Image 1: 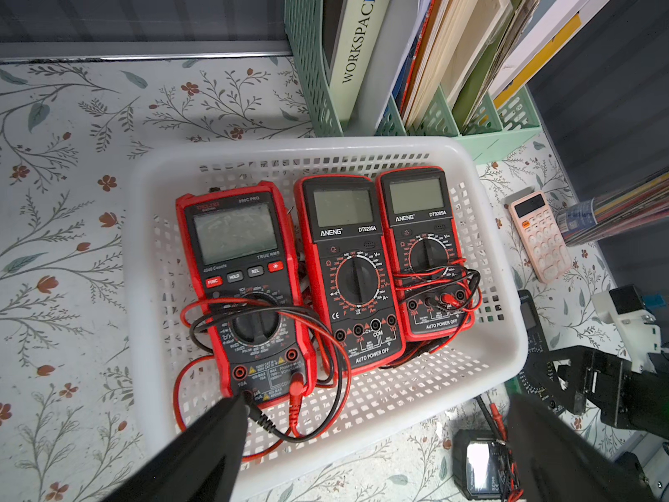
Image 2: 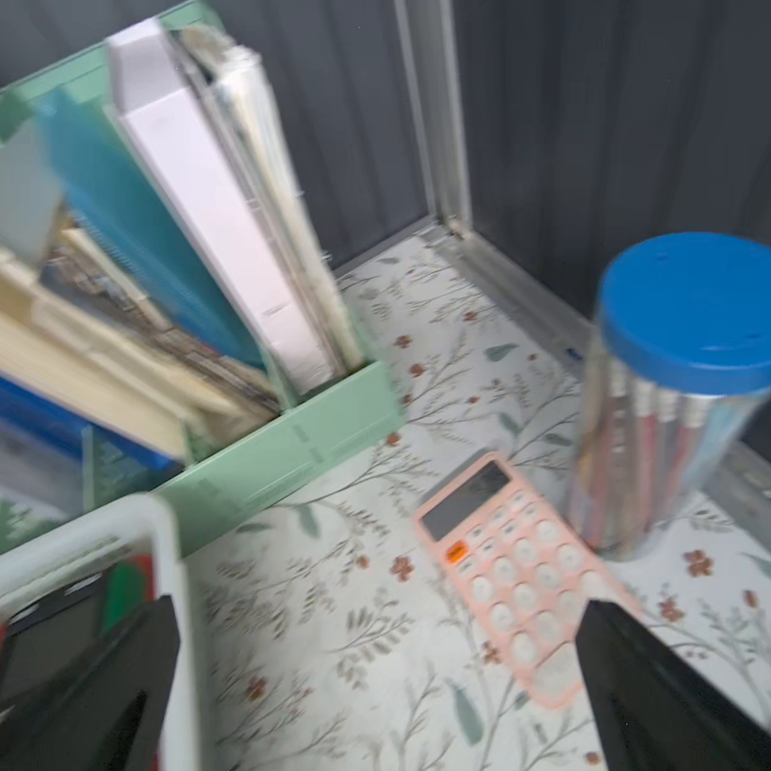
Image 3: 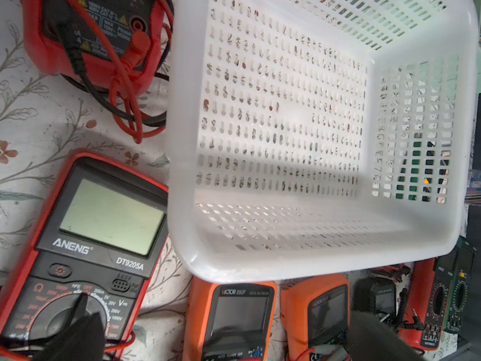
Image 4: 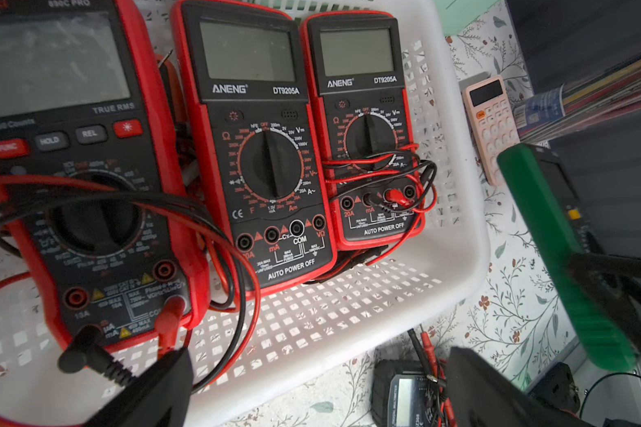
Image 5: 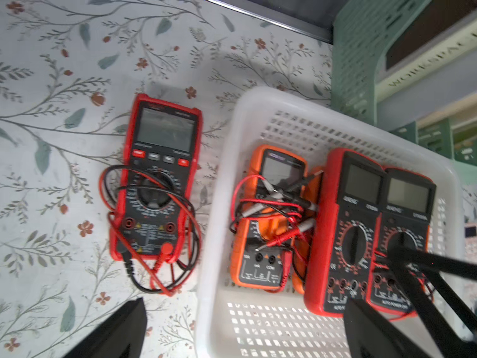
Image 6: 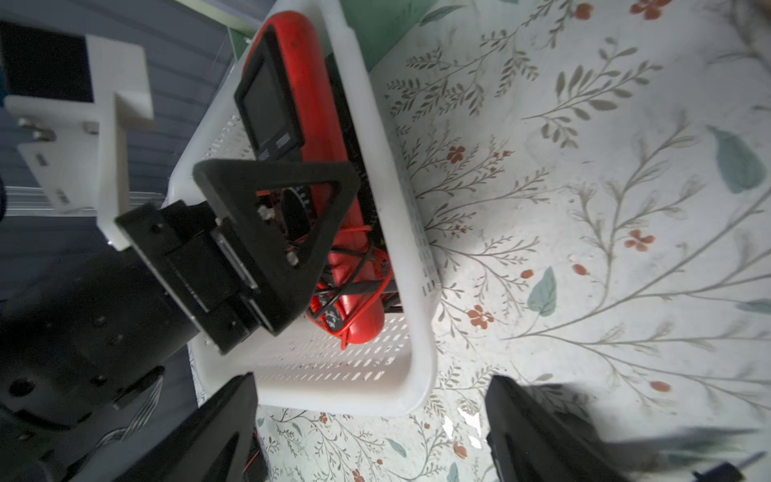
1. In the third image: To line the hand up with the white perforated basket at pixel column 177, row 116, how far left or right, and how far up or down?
left by 0.9 inches, up by 2.2 inches
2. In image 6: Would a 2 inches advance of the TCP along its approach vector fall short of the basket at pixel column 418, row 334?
no
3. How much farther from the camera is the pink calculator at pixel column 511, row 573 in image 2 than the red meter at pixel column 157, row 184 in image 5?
3.3 inches
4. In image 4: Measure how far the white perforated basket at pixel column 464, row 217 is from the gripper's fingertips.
8.0 inches
